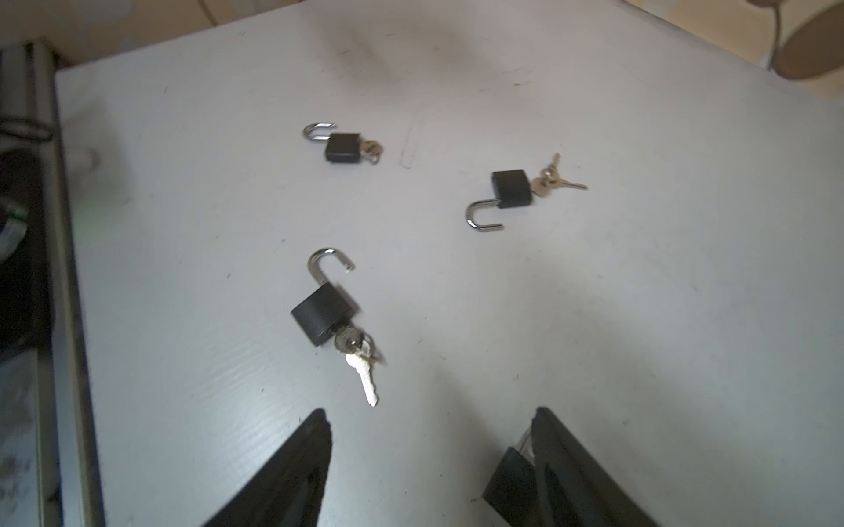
Relative to the camera, where is the black padlock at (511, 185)? Axes are x right, y down, z forward; units are cm.
Answer: 6.6, -5.6, 24.9
where's the lock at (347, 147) relative to the fingertips? xyz in cm, axes x right, y down, z forward
Answer: -7.7, -14.4, 17.6
